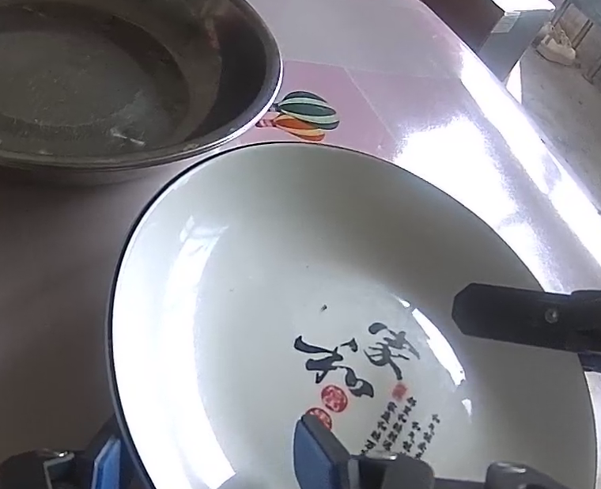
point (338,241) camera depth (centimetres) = 21.7
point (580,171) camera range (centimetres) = 167.7
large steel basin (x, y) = (61,52)
